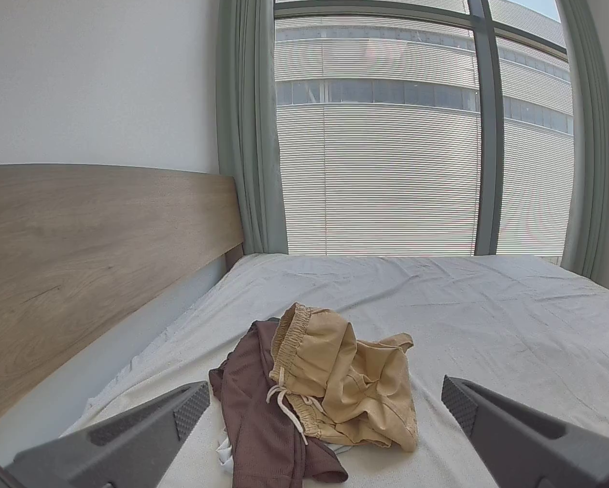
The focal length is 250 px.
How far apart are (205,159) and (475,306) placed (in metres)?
1.402

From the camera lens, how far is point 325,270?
1216 mm

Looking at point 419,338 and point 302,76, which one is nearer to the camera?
point 419,338

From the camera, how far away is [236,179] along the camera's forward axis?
1.440 metres

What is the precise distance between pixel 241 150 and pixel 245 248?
58.1 centimetres

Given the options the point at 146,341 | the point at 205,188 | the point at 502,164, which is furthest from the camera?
the point at 502,164

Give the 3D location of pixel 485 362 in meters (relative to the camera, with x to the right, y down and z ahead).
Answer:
(0.434, 0.283, 0.473)

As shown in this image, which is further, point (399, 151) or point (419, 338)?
point (399, 151)

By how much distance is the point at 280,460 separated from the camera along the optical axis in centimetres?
27.7

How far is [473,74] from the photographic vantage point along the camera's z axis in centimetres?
131.3

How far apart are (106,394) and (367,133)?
66.44 inches

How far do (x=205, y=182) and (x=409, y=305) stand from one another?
1.003m

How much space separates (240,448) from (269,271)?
0.944 m

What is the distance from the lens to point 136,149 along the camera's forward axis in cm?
72.0

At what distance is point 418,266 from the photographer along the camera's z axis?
4.006 ft

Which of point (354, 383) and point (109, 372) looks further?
point (109, 372)

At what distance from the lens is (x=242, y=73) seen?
1.270 m

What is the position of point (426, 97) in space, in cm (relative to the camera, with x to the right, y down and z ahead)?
(77.8, -96.3, 138.8)

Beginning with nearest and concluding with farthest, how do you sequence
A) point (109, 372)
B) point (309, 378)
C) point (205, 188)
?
1. point (309, 378)
2. point (109, 372)
3. point (205, 188)

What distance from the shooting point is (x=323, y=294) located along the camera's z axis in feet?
3.034

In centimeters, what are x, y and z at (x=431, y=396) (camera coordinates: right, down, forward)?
(25.2, 30.5, 41.1)

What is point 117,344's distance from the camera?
1.809ft

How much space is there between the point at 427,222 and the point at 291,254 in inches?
36.52
